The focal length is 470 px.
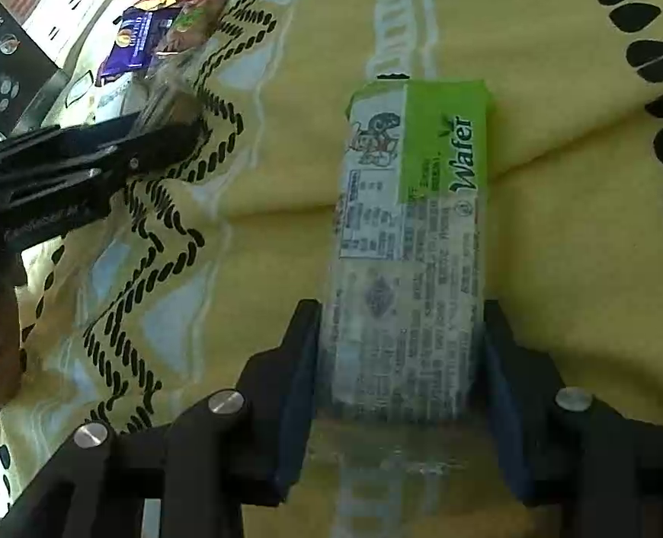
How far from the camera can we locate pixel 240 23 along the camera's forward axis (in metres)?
0.25

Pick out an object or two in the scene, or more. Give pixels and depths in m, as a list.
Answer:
- long green wafer packet (413, 237): 0.111 m

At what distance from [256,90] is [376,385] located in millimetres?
151

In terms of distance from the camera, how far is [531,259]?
0.10 m

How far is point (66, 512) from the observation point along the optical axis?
5.9 cm

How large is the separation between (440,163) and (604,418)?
7.5cm

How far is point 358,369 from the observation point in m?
0.10

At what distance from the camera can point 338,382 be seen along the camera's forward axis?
0.10m

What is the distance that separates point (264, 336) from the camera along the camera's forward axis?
13.9 cm

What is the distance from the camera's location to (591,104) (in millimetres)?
108

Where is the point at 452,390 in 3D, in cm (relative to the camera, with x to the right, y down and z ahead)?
(2.5, 2.7, 9.6)

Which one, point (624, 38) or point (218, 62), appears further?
point (218, 62)

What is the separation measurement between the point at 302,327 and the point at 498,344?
1.72 inches

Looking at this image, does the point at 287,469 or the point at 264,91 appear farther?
the point at 264,91

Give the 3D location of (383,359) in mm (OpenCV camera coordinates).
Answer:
(11, 20, 103)

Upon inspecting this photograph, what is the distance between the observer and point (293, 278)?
14.3 centimetres

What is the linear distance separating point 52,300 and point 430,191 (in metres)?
0.23

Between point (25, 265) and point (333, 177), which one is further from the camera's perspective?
point (25, 265)
